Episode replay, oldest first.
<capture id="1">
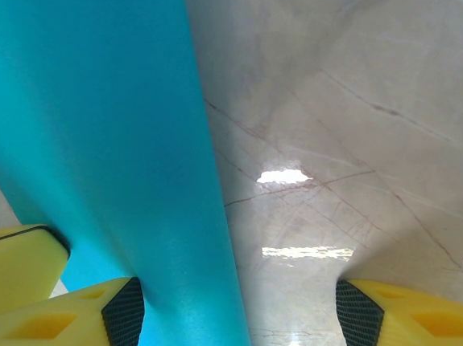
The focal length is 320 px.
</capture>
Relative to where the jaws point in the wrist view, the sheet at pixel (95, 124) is 5.0 cm up.
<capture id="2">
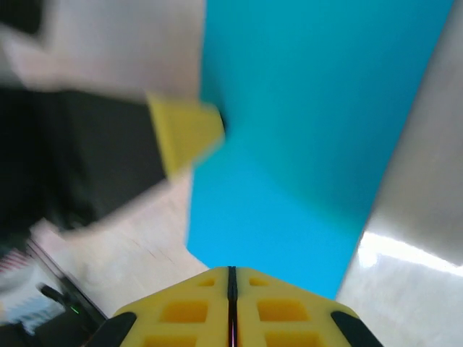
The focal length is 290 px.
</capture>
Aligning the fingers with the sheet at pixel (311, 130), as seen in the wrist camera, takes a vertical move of 3.8 cm up.
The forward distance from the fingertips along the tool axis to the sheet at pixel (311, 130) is 4.3 cm.
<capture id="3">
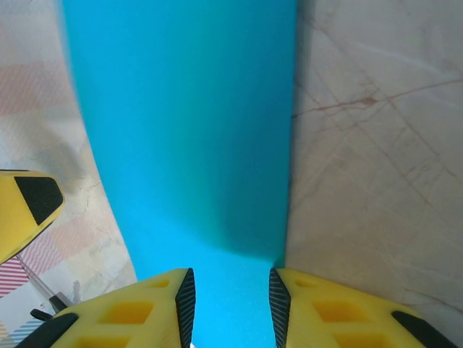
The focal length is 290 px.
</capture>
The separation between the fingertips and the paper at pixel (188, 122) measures 5.3 cm.
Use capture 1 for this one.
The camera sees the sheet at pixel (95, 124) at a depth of 7.4 cm.
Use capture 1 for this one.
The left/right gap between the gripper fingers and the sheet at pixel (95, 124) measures 3.5 cm left.
